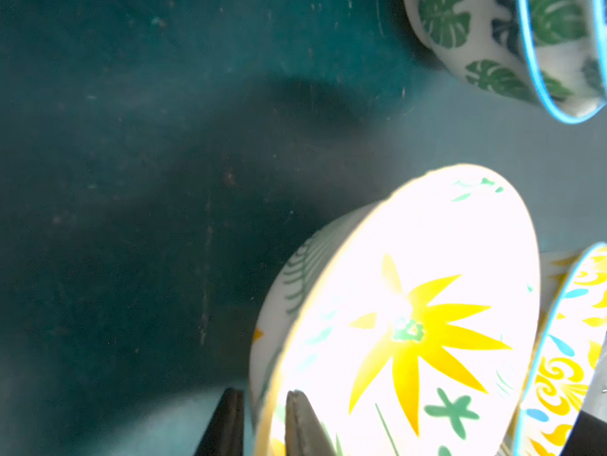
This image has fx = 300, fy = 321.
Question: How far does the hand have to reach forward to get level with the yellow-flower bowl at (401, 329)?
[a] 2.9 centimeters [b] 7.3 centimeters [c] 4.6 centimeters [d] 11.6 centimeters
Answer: c

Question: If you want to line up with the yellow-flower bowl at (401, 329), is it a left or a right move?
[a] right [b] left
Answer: a

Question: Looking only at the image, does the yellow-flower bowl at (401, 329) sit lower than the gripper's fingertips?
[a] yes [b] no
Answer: b

